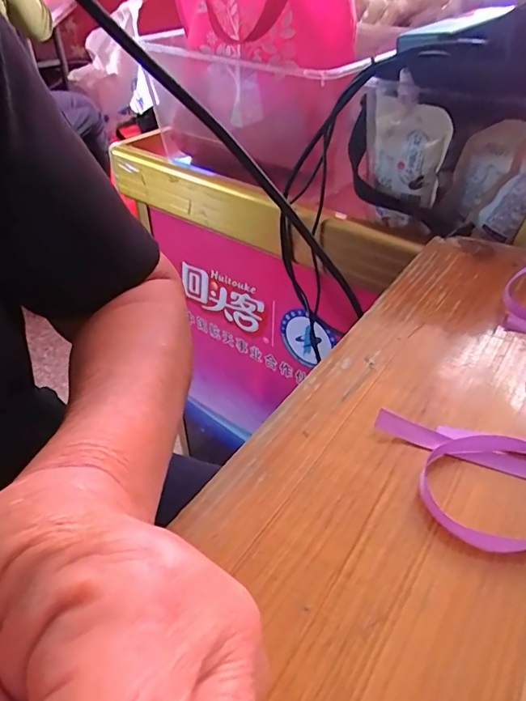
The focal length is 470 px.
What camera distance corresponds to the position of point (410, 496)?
21.2 centimetres

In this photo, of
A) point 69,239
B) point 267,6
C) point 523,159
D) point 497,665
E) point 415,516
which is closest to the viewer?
point 497,665

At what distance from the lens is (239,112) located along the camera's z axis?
55.8 centimetres

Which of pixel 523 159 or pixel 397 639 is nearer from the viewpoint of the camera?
pixel 397 639

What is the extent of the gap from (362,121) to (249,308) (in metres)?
0.28

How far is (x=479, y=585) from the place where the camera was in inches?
7.15

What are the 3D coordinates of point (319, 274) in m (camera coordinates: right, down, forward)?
(0.063, -0.086, 0.527)

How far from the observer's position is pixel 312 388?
10.68 inches

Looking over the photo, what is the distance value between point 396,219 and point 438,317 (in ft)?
0.70

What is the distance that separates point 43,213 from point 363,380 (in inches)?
7.54

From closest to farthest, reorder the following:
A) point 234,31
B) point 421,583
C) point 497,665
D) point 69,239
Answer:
point 497,665, point 421,583, point 69,239, point 234,31

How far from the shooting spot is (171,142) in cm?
64.2

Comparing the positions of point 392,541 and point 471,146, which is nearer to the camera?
point 392,541

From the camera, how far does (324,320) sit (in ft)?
1.82

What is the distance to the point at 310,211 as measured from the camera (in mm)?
493

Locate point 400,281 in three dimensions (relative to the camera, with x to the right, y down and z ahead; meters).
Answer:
(0.106, -0.053, 0.364)

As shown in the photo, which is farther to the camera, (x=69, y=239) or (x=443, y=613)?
(x=69, y=239)

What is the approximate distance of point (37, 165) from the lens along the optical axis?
0.22 meters

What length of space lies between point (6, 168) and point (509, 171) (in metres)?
0.40

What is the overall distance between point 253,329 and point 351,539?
19.70 inches

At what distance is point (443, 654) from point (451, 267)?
28.5cm

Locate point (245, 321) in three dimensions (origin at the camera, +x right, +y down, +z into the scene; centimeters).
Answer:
(-2.5, -4.2, 68.7)

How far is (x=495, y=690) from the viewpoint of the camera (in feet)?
0.51
